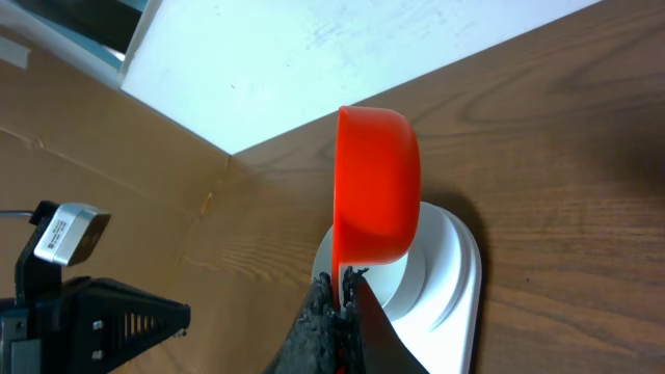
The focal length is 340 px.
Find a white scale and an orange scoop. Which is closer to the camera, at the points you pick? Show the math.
White scale: at (434, 328), depth ≈ 28.9 cm
Orange scoop: at (377, 159), depth ≈ 9.4 cm
Compare the depths: 9.4 < 28.9
Closer: orange scoop
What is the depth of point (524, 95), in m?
0.369
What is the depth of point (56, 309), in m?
0.221
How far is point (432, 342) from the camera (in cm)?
28.5
